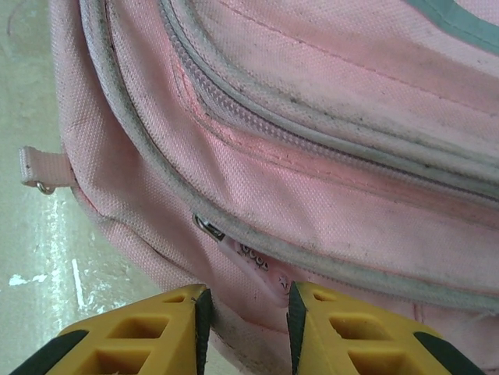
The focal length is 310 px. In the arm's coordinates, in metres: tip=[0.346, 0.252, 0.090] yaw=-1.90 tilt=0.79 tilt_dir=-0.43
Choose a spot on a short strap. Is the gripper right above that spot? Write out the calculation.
Short strap: at (43, 176)
Going straight down, the gripper lands at: (247, 295)
Offset right in the picture ≈ -0.062 m
Offset up in the picture ≈ 0.034 m
Picture right, in the arm's axes = (cos(yaw), sin(yaw)) = (cos(-1.90), sin(-1.90)) = (-0.323, -0.946)
Picture up, in the arm's axes = (-sin(yaw), cos(yaw)) = (0.946, -0.323)
Move = offset right · picture right + offset up · picture up = -0.062 · (-0.323, -0.946) + 0.034 · (0.946, -0.323) = (0.052, 0.048) m
New position = tip + move = (0.346, 0.252) + (0.052, 0.048) = (0.398, 0.300) m
Length of the move = √(0.052² + 0.048²) = 0.071 m
Lined up (within 0.02 m)? 0.071 ≥ 0.02, so no
